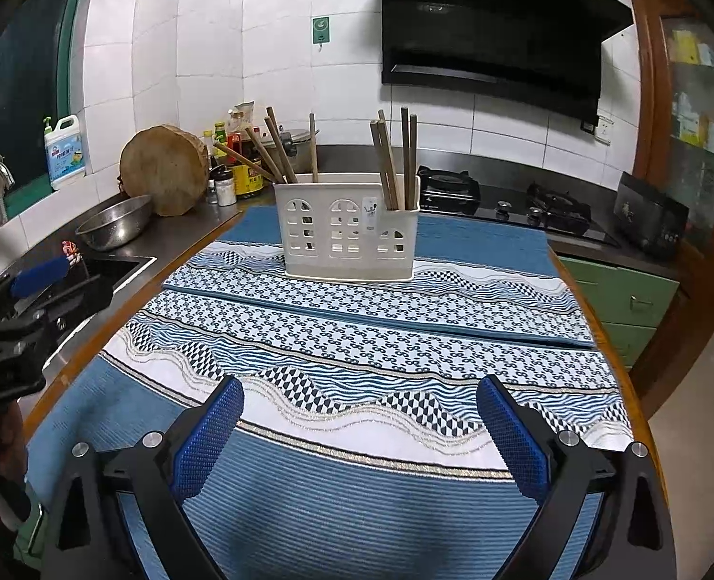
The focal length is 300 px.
[request] I'm trying to figure out if the point at (316,125) or the point at (296,359) is closer to the camera. Which?
[reply] point at (296,359)
[request] What's the z-distance of the point at (164,137) from the camera? (Unit: centimetres) Digits only.
[reply] 64.3
[request] The point at (232,201) or the point at (288,505): which one is nearer the camera?
[reply] point at (288,505)
[request] What distance is the point at (334,125) from the camera at? (Unit: centimetres) Digits only.
[reply] 108.3
[request] the depth at the point at (286,272)? (Unit: centimetres) Digits only.
[reply] 44.3
[request] How far is the point at (288,505) from the point at (296,359)? (Unit: centimetres) Digits only.
[reply] 15.8
